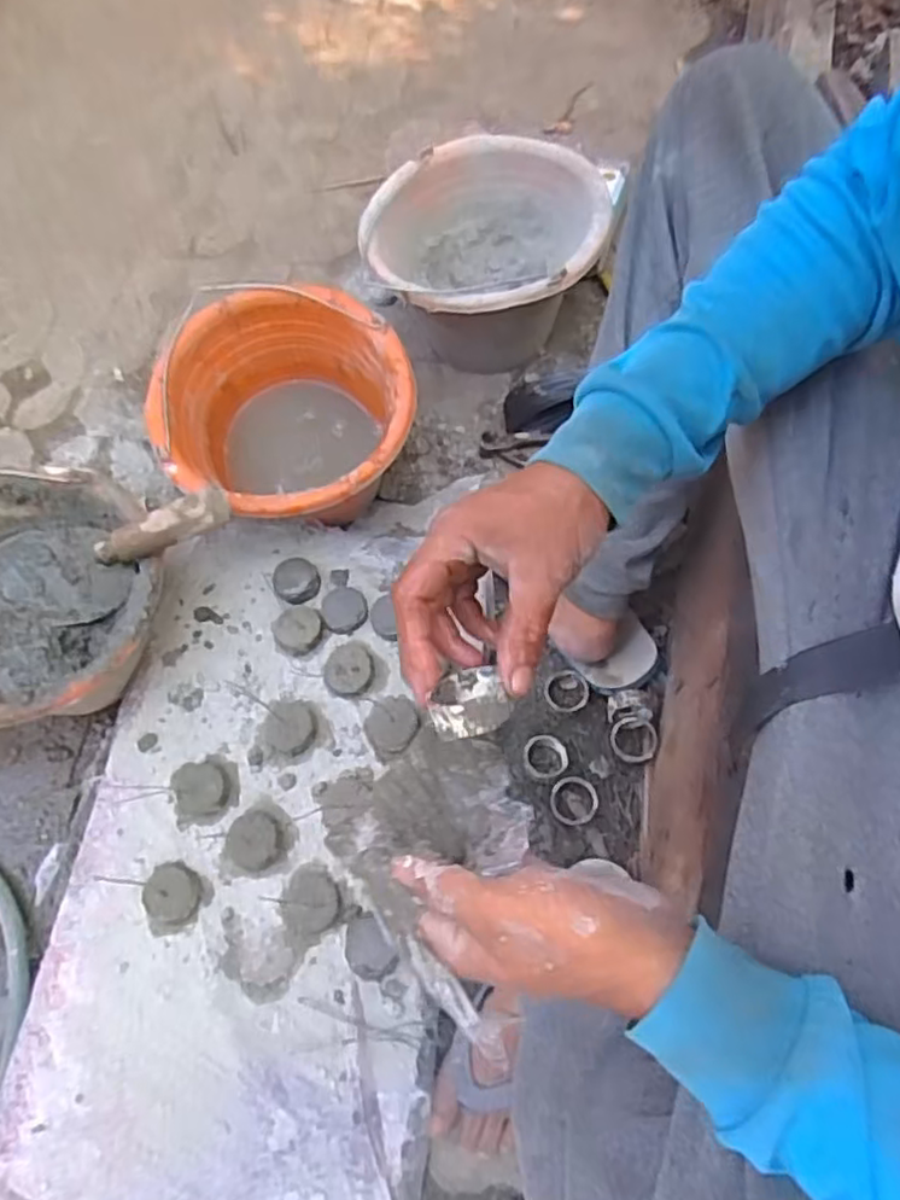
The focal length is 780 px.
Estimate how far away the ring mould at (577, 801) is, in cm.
72.9
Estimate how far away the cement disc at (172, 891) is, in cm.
65.4
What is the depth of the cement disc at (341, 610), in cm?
75.3
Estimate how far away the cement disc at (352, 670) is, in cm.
72.8
